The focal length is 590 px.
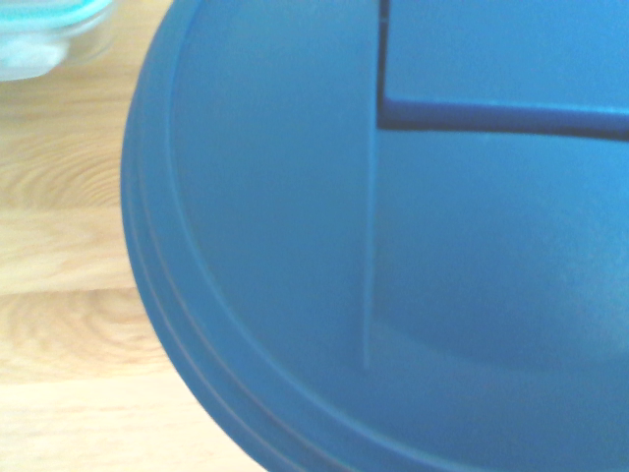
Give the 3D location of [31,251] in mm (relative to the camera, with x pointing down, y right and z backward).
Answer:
(12, -164, -348)

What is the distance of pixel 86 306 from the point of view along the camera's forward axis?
1.120 feet

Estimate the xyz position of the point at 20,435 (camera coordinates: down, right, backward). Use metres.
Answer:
(0.107, -0.155, -0.316)

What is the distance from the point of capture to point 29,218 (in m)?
0.354

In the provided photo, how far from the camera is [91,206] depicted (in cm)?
36.1

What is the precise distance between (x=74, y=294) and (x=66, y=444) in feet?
0.266

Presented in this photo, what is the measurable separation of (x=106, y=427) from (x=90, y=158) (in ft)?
0.524

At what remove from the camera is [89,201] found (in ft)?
1.187

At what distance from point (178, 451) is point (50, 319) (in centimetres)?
10.3

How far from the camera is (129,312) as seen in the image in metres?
0.343

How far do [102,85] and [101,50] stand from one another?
0.084 feet

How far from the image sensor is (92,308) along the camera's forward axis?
0.341 metres

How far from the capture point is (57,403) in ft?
1.059

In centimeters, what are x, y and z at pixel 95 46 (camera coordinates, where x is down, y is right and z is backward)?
(-12.0, -14.3, -39.1)

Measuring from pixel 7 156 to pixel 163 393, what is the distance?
0.569 feet

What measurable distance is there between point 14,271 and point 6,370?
0.055 m

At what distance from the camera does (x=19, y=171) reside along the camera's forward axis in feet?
1.191

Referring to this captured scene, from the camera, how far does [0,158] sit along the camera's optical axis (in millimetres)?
364
